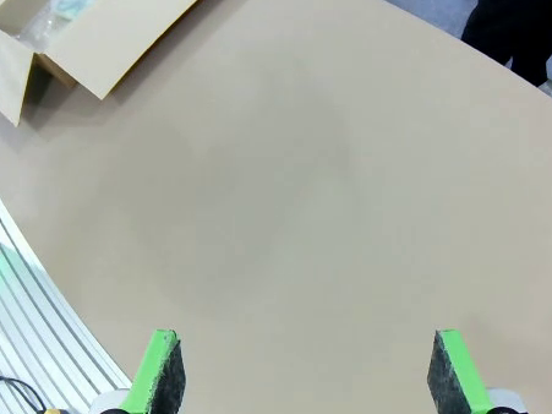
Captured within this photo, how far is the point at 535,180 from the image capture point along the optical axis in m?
0.449

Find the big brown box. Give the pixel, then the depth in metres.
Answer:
[104,5], 0.559 metres

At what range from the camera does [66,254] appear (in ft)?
1.803

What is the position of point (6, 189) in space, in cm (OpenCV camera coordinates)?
(-42.9, -3.4, 61.9)

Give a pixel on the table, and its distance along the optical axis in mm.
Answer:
(351, 202), 488 mm

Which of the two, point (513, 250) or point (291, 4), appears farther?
point (291, 4)

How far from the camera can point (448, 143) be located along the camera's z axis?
0.488m

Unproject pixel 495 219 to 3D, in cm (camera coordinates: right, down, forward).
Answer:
(23.8, 1.2, 44.4)

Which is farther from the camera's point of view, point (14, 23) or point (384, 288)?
point (14, 23)

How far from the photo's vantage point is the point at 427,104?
0.511 meters

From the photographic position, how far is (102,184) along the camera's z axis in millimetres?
573

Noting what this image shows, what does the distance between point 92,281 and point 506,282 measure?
486mm

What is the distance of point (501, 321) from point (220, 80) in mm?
455

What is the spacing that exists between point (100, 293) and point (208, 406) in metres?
0.194

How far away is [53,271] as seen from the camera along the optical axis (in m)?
0.545

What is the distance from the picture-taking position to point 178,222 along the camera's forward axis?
0.526 m

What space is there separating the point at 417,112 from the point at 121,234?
15.53 inches

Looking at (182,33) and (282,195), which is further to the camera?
(182,33)

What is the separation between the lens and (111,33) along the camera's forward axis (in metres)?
0.550
